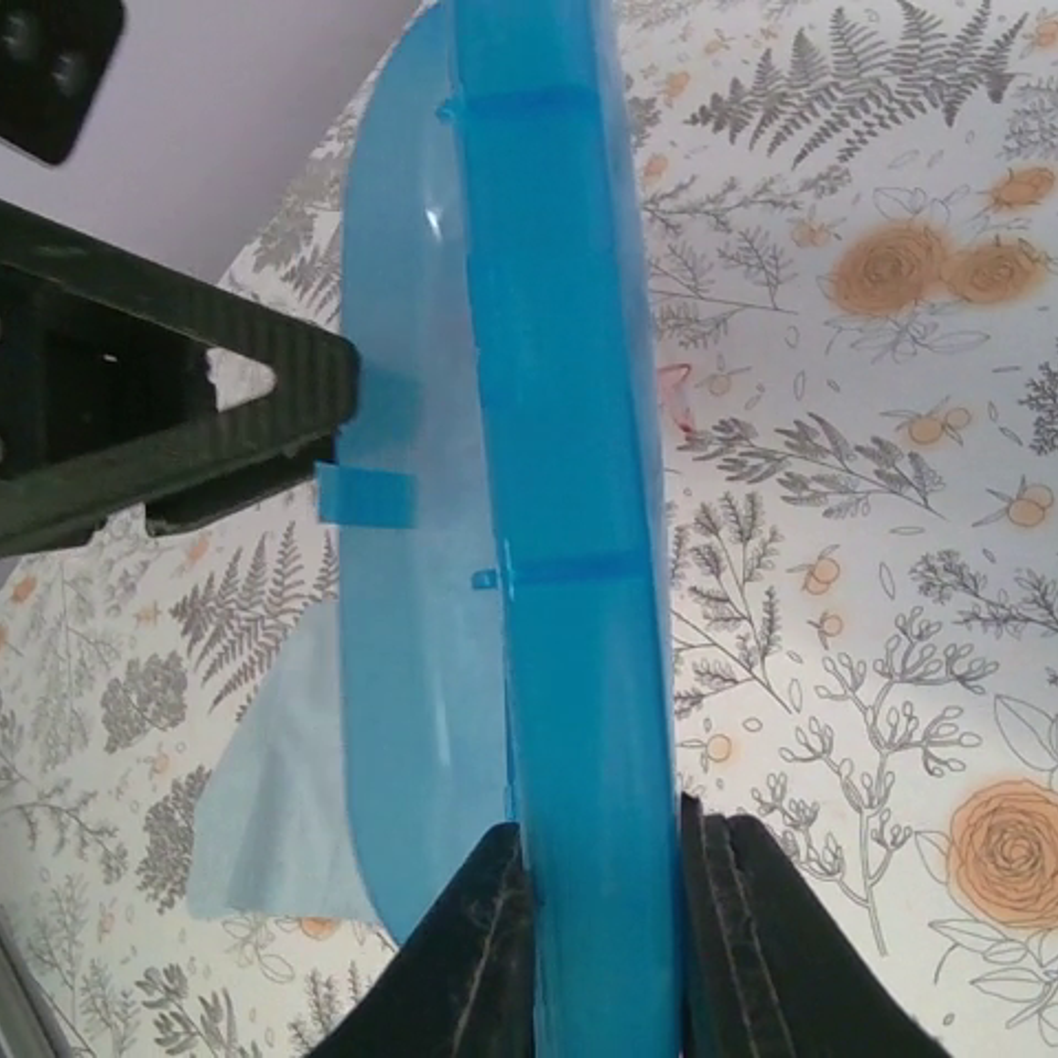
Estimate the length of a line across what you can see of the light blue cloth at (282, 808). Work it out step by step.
Real span ≈ 12.3 cm
Edge pixels: (282, 642), (282, 915)
Span in the image = 915 − 642 = 273 px
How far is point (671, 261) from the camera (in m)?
0.433
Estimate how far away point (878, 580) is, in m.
0.313
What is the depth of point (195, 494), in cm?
23.7
